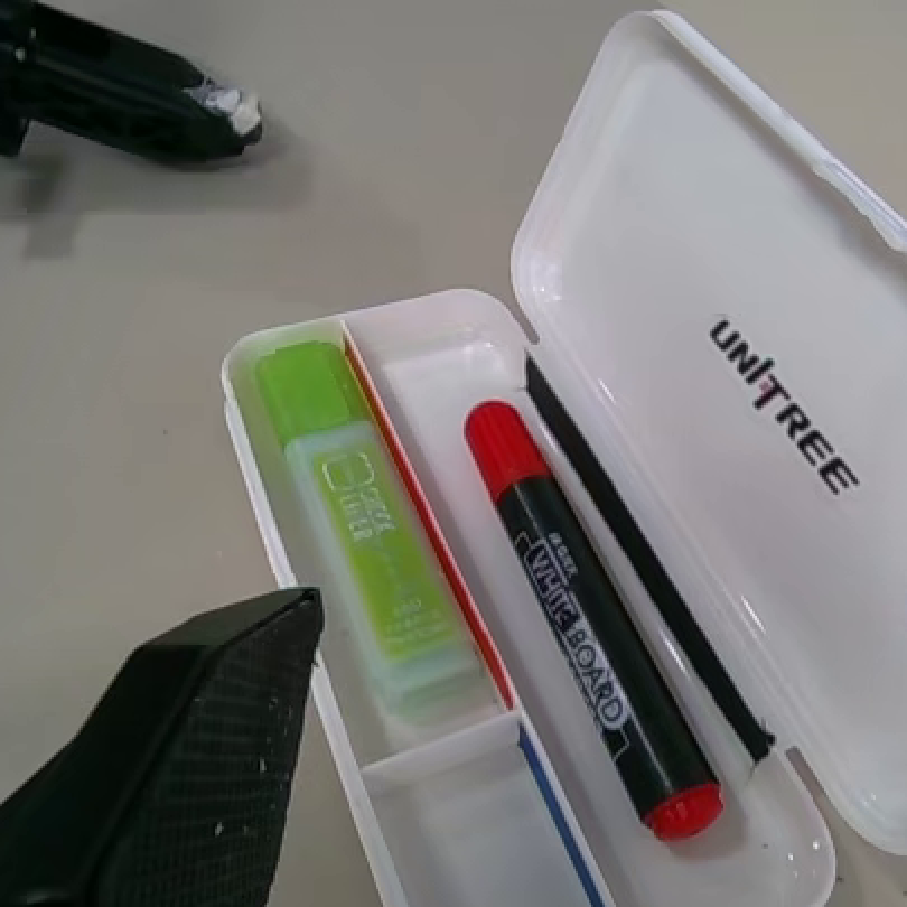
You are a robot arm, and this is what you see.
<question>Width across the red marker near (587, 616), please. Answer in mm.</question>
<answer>Looks like 17 mm.</answer>
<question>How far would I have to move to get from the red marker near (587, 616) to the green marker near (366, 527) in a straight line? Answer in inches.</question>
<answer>It's about 2.3 in.</answer>
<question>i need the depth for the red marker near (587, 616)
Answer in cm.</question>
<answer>Roughly 20.3 cm.</answer>
